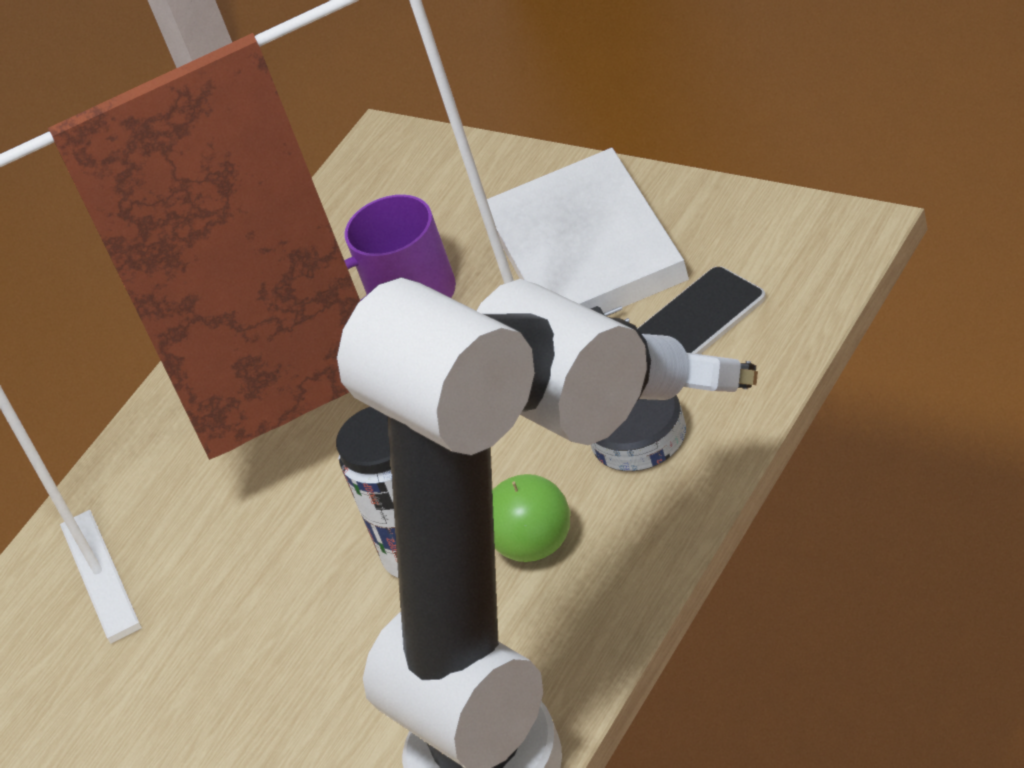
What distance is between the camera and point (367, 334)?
1.627 m

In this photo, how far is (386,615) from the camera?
6.585 ft

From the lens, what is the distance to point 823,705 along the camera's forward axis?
2.844 meters

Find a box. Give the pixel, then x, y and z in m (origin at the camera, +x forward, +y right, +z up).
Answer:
(587, 235), at (2.248, 0.071, 0.141)

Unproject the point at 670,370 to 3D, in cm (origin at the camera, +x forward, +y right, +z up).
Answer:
(181.0, 12.1, 1.0)

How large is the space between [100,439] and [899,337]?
53.49 inches

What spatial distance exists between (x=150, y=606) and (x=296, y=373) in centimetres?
24.4

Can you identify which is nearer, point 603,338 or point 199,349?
point 603,338

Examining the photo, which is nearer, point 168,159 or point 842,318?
point 168,159

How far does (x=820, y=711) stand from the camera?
2.839 meters

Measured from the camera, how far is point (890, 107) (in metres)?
3.592

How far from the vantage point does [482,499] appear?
5.516ft

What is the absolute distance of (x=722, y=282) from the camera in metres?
2.184

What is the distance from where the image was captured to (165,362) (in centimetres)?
199.4

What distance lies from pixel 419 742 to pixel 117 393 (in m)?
1.801

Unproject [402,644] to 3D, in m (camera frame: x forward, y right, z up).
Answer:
(1.777, -0.082, -0.195)

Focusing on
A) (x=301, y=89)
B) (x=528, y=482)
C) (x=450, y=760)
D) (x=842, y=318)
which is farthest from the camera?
(x=301, y=89)

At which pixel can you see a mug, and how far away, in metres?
(398, 245), 2.302 metres

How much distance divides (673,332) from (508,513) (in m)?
0.284
